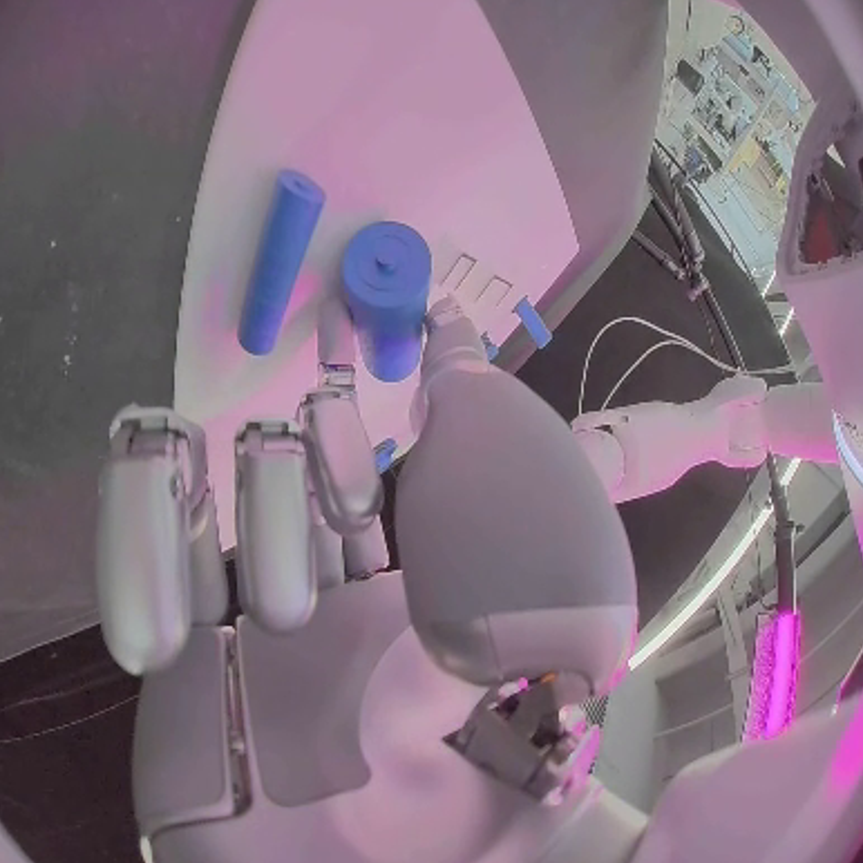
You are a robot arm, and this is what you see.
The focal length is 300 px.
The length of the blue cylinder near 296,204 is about 48 mm.
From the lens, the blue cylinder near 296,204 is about 69 mm away.
